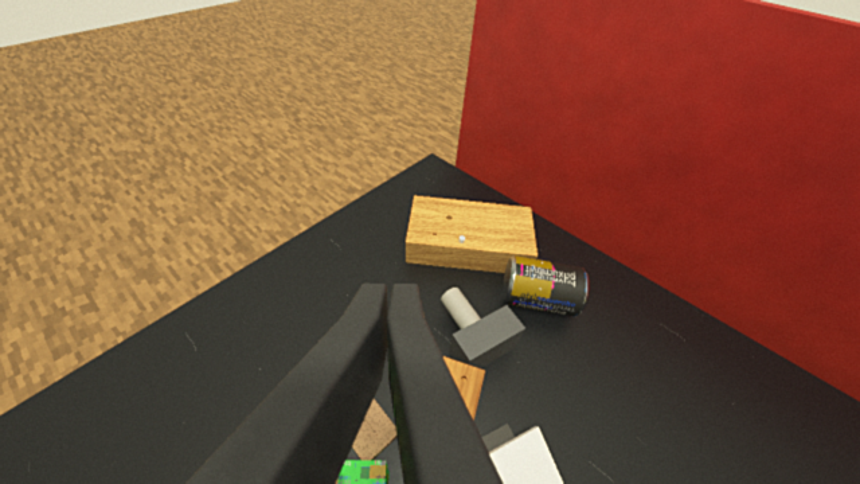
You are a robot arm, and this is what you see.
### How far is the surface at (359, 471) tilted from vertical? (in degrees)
90

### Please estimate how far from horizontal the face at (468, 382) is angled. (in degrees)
6

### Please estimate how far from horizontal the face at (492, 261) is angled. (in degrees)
90

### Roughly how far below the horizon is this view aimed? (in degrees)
49

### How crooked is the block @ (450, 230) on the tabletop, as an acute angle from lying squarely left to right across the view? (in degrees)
5

